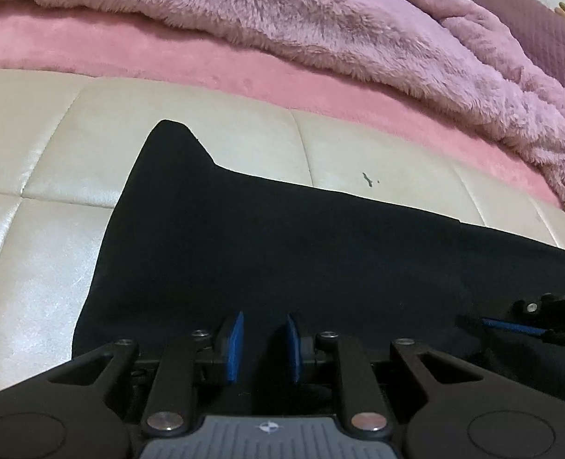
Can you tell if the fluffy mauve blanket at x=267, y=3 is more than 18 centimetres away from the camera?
Yes.
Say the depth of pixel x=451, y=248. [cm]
Roughly 22.9 centimetres from the viewpoint.
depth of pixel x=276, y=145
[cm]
Estimated at 27.8 centimetres.
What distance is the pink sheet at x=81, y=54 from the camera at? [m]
Roughly 0.265 metres.
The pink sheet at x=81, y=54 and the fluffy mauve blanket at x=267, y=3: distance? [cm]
approx 19.9 centimetres
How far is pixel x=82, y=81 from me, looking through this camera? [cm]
Looks like 25.2 centimetres.
